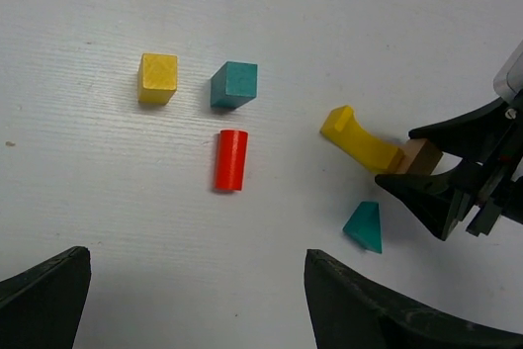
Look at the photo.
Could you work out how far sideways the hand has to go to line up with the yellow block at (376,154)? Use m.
right: 0.162
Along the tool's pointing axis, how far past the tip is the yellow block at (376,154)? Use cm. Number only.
19.4
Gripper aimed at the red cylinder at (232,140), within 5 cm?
Nope
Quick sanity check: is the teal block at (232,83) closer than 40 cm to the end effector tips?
Yep
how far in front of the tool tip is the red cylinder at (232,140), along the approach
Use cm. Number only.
17.0
